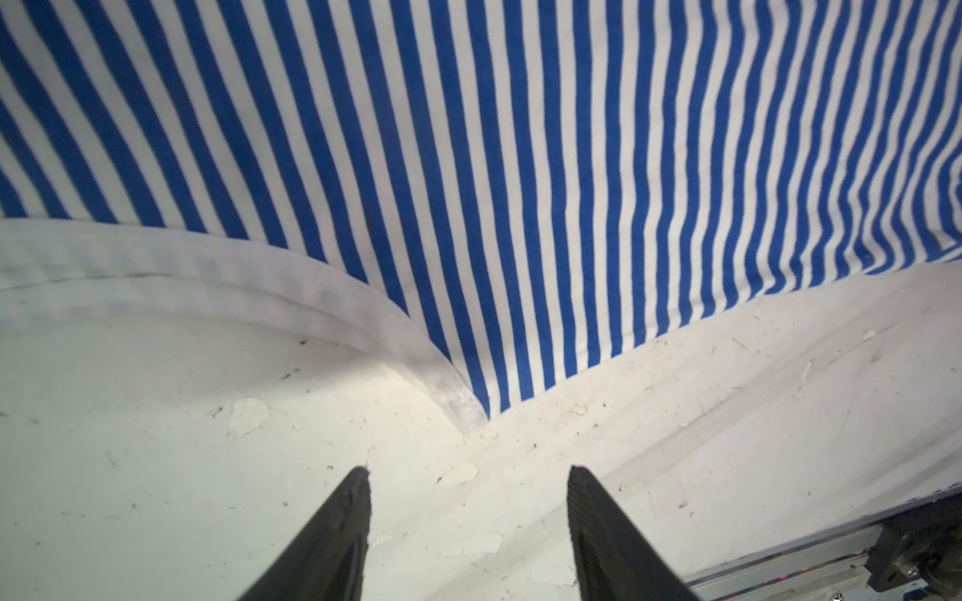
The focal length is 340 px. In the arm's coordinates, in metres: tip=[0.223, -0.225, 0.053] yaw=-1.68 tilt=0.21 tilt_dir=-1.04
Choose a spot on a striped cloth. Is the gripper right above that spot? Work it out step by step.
Striped cloth: at (572, 172)
Spot straight below the gripper: (453, 403)
Offset right in the image ≈ 0.040 m
Offset up in the image ≈ 0.078 m
Image right, in the arm's axes = (cos(yaw), sin(yaw)) = (cos(-1.68), sin(-1.68)) = (-0.109, -0.994)
Image up, in the arm's axes = (-sin(yaw), cos(yaw)) = (0.994, -0.109)
Move = offset right * image right + offset up * image up = 0.040 * (-0.109, -0.994) + 0.078 * (0.994, -0.109) = (0.073, -0.048) m
Target = tip + move = (0.223, -0.225) + (0.073, -0.048) = (0.296, -0.273) m
Distance to move = sqrt(0.073^2 + (-0.048)^2) = 0.087 m
Lined up (within 0.02 m)? 0.087 >= 0.02, so no
